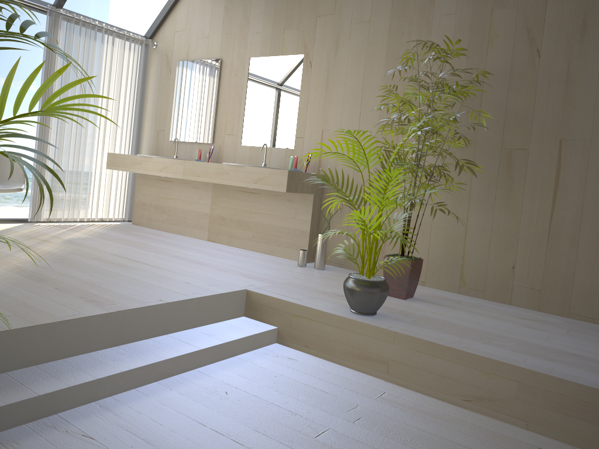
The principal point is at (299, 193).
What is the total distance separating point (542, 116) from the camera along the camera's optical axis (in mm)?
3526

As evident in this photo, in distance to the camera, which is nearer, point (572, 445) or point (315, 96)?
point (572, 445)

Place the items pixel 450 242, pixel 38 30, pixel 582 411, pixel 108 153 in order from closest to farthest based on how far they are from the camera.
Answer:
pixel 582 411
pixel 450 242
pixel 108 153
pixel 38 30

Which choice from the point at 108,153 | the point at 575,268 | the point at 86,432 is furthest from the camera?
the point at 108,153

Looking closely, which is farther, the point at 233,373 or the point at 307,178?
the point at 307,178

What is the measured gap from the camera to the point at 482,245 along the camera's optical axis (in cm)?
372

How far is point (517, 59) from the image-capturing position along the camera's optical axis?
11.9ft

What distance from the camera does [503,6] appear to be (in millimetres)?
3704

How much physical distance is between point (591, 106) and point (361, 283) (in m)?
1.96

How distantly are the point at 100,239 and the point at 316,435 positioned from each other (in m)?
3.13

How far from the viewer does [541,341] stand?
9.02ft

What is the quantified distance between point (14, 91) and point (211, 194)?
11393 millimetres

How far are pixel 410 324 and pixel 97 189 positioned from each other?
3.96m

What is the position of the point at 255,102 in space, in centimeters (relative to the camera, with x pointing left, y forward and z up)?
(43, 503, 89)

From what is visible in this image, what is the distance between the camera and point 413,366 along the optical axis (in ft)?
8.44

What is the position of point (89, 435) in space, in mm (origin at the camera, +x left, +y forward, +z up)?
(745, 1840, -862)

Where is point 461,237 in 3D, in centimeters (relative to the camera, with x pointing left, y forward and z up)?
(-120, 382, -32)

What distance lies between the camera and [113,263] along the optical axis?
3.56 m

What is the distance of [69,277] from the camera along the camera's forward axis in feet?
9.98

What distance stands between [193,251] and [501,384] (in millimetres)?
2824

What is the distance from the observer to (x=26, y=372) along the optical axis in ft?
6.84

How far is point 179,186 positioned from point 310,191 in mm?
1688

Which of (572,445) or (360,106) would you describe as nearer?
(572,445)
